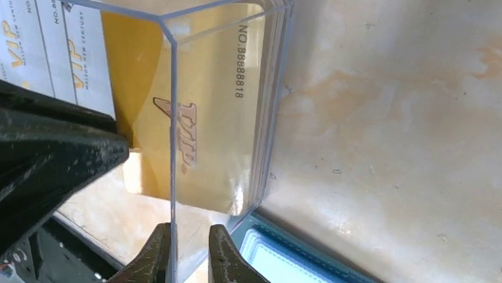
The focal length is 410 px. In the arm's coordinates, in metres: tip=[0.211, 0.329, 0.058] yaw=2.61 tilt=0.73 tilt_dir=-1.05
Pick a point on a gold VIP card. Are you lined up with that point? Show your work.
Gold VIP card: pixel (219, 59)
Where the gripper would land if it went straight down: (245, 192)
Gap right in the picture ≈ -0.007 m
Gap up in the picture ≈ 0.056 m
Picture right, in the arm's axes = (cos(yaw), sin(yaw)) = (cos(2.61), sin(2.61)) = (-0.862, 0.507)
Picture up, in the arm's axes = (-sin(yaw), cos(yaw)) = (-0.507, -0.862)
Move = gap right * picture right + gap up * picture up = -0.007 * (-0.862, 0.507) + 0.056 * (-0.507, -0.862) = (-0.022, -0.052) m
New position = tip + move = (0.211, 0.329) + (-0.022, -0.052) = (0.189, 0.277) m
Distance to move = sqrt((-0.022)^2 + (-0.052)^2) = 0.056 m
Lined up (within 0.02 m)? 0.056 >= 0.02, so no
